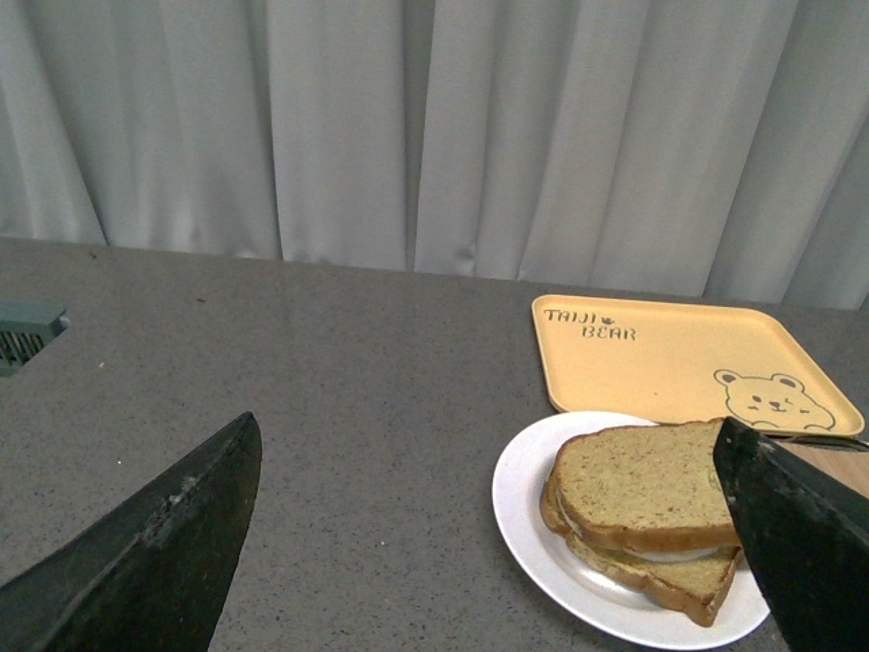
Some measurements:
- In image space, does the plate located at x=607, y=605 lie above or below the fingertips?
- Below.
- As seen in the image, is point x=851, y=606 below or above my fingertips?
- Below.
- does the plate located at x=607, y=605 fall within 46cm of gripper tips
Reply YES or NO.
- YES.
